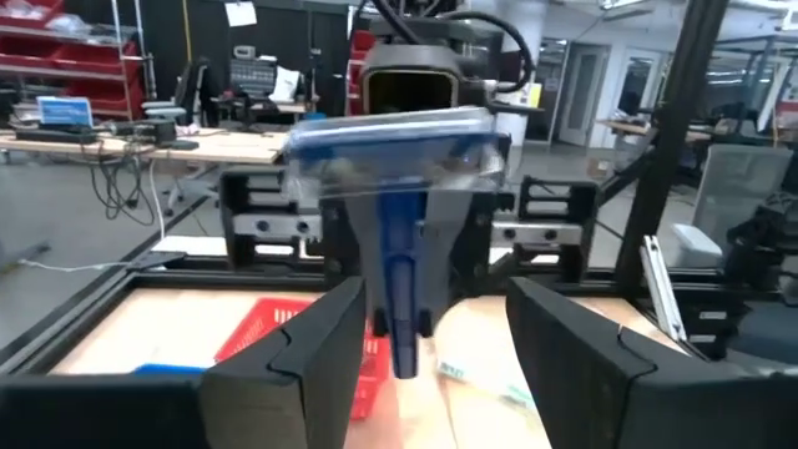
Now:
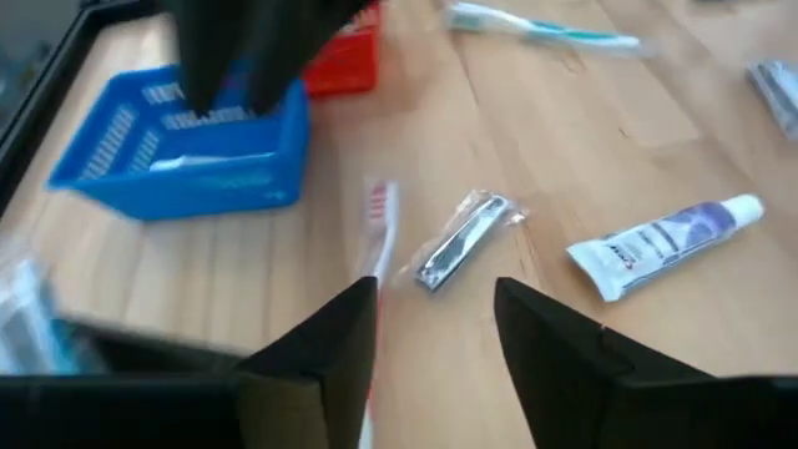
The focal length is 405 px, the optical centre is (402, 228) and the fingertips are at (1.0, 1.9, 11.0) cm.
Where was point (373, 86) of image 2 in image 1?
[369, 417]
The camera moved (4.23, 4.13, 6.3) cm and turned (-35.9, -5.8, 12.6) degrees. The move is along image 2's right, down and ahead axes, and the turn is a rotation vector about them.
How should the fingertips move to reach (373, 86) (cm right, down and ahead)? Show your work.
Same point in image 1: (369, 417)
Lens distortion: small
Without the rotation = (369, 417) rotated by (35.9, 5.8, -12.6) degrees = (423, 150)
Parallax in y = 150 - 86 = 64 px
Pixels from centre = 150 - 228 = -78 px
Depth = (focal length · move down - pixels from centre · move ahead) / parallax = (405 · 4.13 - (-78) · 6.3) / 64 = (1672.65 - (-491.4)) / 64 = 2164.05 / 64 = 33.8 cm
Right of the camera = (x - centre x) · depth / focal length = (373 - 402) · 33.8 / 405 = -2.4 cm
Down from the camera = (y - centre y) · depth / focal length = (86 - 228) · 33.8 / 405 = -11.9 cm
From the fingertips = (right, down, depth) - fingertips = (-2.4, -11.9, 33.8) - (1.0, 1.9, 11.0) = (-3.4, -13.8, 22.8) cm
Between the fingers? no
